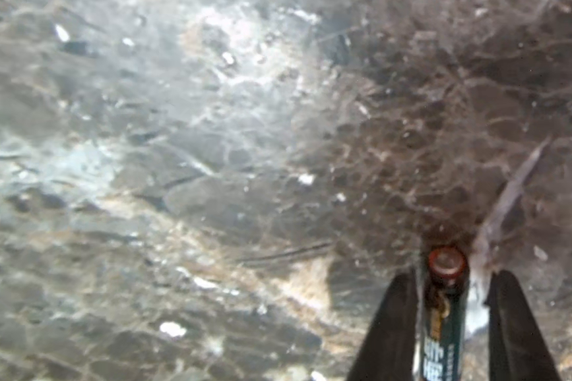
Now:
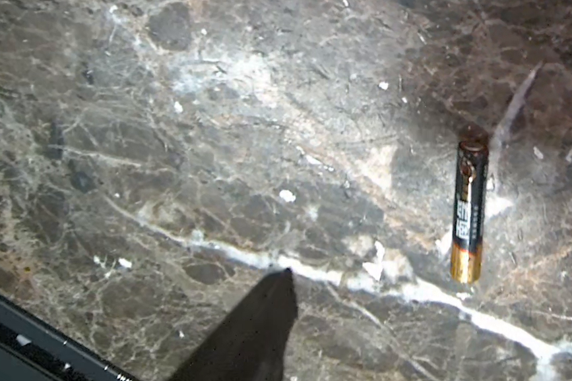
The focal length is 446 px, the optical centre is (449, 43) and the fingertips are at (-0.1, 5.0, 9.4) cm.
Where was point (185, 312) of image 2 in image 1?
out of view
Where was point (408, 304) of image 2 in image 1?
out of view
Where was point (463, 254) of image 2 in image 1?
out of view
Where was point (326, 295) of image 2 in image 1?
out of view
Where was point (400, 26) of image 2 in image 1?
[326, 92]
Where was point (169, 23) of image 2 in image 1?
out of view
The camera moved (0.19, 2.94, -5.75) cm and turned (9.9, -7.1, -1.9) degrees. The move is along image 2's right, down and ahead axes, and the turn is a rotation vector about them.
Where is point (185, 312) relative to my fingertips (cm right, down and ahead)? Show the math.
In image 1: out of view, so can't triangulate
Depth by eye ≈ 17.0 cm
Right of the camera ≈ -10.1 cm
Down from the camera ≈ 9.6 cm
From the fingertips = (right, down, depth) − fingertips = (-10.1, 9.6, 17.0) − (-0.1, 5.0, 9.4) = (-10.0, 4.6, 7.6) cm
Would the fingertips close on that exact spot? no
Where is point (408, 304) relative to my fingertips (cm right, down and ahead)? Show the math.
In image 1: out of view, so can't triangulate
Depth by eye ≈ 16.1 cm
Right of the camera ≈ -1.5 cm
Down from the camera ≈ 8.8 cm
From the fingertips = (right, down, depth) − fingertips = (-1.5, 8.8, 16.1) − (-0.1, 5.0, 9.4) = (-1.4, 3.8, 6.7) cm
Would the fingertips close on that exact spot? no
